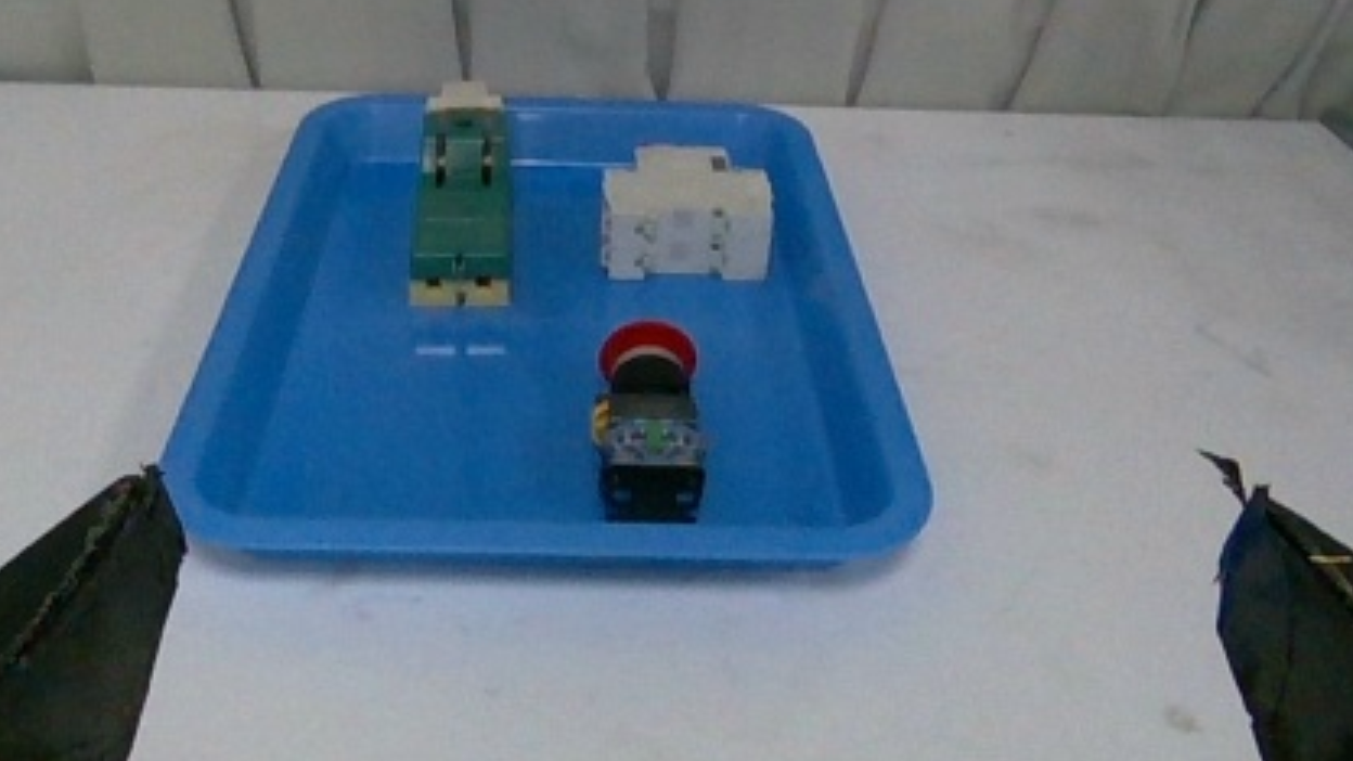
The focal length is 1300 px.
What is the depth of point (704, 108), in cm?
68.2
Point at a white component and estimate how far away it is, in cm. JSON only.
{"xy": [684, 213], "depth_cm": 58.2}
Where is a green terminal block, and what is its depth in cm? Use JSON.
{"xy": [460, 261], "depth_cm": 55.7}
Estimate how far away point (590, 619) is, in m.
0.424
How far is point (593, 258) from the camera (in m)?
0.612
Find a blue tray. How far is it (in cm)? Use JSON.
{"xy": [359, 424], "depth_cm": 50.3}
